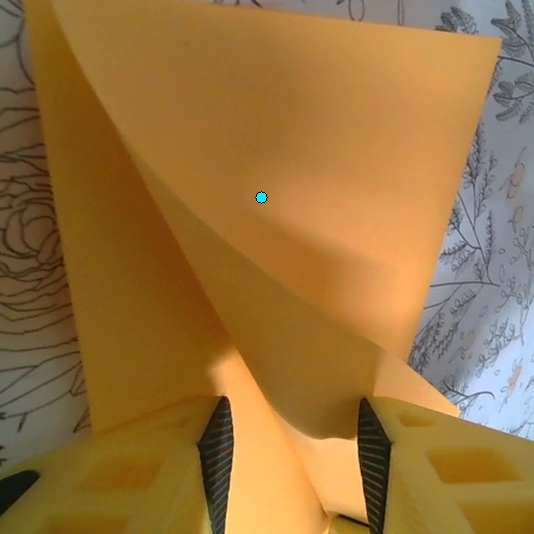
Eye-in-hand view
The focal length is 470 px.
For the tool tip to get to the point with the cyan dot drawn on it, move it 7 mm to the left, 43 mm up and 11 mm forward.
